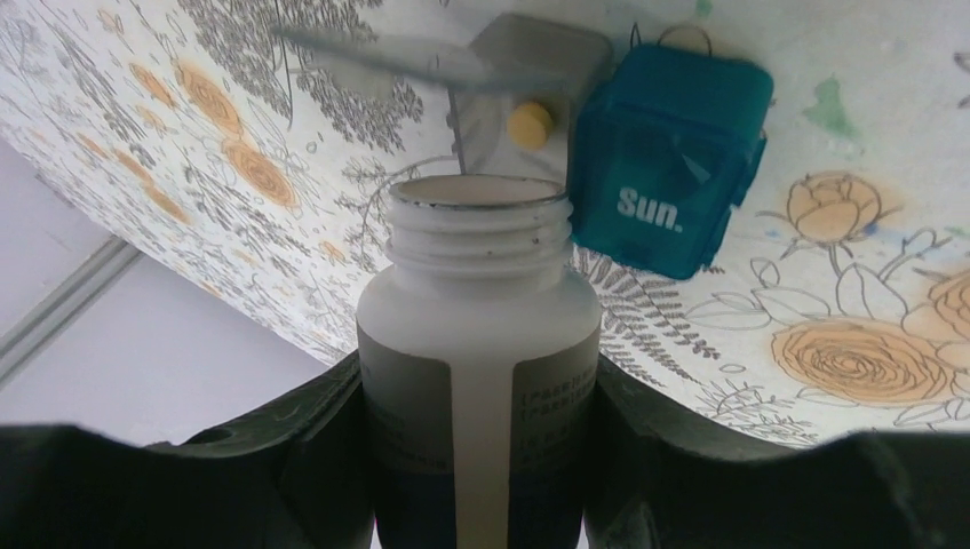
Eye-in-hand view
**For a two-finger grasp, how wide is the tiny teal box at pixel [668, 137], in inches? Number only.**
1.2

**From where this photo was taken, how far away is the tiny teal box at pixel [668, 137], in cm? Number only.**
7.9

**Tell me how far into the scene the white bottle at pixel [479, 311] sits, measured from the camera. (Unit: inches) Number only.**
3.2

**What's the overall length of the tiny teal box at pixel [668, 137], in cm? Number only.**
4.2

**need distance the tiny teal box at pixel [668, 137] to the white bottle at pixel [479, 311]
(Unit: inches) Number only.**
1.6

